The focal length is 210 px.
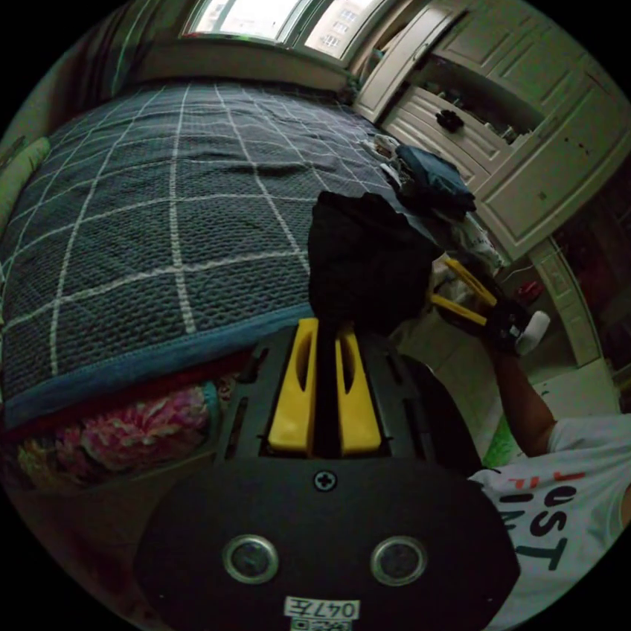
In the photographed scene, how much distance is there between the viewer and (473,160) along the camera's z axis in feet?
3.995

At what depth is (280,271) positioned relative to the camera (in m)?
0.435

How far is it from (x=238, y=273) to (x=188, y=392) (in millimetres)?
235

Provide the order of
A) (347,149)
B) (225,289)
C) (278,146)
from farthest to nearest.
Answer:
(347,149) > (278,146) > (225,289)

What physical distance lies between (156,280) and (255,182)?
0.437 meters

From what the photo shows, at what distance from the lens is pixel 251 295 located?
0.384 metres

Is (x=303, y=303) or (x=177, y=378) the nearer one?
(x=177, y=378)

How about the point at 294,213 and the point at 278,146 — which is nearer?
the point at 294,213

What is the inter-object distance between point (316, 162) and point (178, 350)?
2.999ft

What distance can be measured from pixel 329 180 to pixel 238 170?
0.368 metres

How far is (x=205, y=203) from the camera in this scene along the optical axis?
0.447 meters

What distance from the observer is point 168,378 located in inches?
10.92

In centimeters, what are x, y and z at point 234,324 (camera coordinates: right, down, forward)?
(-14.0, 1.4, 34.8)

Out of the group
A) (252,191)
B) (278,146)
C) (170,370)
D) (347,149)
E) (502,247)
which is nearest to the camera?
(170,370)

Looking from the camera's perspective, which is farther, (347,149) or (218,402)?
(347,149)

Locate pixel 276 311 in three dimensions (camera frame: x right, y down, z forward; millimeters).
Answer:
(-73, -8, 390)

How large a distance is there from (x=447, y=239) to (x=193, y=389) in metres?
1.275

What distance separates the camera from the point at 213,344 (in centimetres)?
31.9

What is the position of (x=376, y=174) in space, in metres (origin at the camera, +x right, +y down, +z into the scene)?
(0.340, -0.818, 1.023)

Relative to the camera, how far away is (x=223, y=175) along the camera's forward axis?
0.525m

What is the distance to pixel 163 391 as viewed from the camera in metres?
0.266

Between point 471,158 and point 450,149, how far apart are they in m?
0.214

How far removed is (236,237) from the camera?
0.434m
